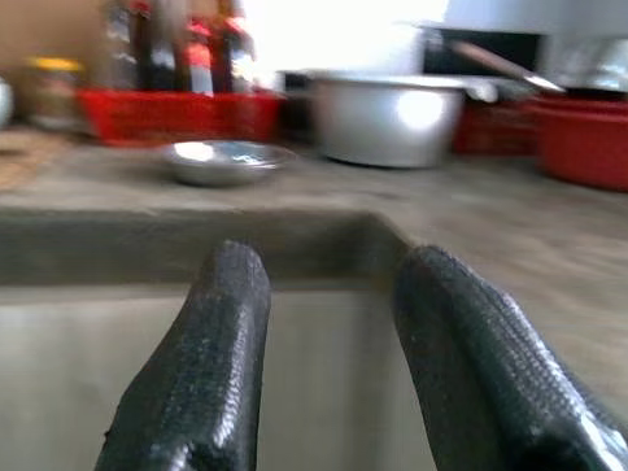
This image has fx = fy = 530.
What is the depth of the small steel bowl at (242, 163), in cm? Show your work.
Real span ≈ 13.6 cm
Endpoints: (166, 163), (286, 163)
Span in the image = 286 - 166 = 120 px
Distance from the camera = focal length * real span / span in the image = 530 * 13.6 / 120 = 60.1 cm
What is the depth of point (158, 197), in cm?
54.9
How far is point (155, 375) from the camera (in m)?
0.063
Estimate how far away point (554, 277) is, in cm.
37.8
